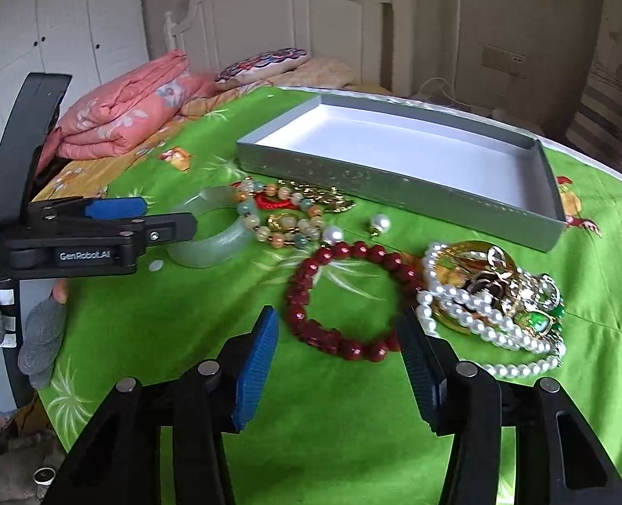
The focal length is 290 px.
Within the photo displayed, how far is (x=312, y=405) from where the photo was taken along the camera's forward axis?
12.4cm

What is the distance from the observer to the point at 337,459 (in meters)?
0.10

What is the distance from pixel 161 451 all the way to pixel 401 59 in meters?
1.18

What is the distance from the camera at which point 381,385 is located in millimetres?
127

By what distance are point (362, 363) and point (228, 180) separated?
0.703 feet

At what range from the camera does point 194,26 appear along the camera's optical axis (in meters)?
1.20

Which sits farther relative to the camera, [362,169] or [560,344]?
[362,169]

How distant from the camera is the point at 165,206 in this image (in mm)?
249

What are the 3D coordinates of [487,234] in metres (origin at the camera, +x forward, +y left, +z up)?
(0.189, -0.133, 0.013)

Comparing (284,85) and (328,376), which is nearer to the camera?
(328,376)

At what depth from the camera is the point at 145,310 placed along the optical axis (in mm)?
171

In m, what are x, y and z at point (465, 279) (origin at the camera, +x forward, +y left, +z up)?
(0.145, -0.086, -0.016)

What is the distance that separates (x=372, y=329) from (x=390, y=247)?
64 millimetres

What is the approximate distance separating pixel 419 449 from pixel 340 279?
0.11 meters

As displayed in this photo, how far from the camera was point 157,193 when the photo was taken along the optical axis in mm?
269

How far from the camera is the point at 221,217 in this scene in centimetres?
23.1

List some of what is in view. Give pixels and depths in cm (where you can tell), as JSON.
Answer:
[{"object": "empty box", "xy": [382, 186], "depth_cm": 21.1}, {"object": "red bead bracelet", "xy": [352, 303]}]

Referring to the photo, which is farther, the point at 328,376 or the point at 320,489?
the point at 328,376
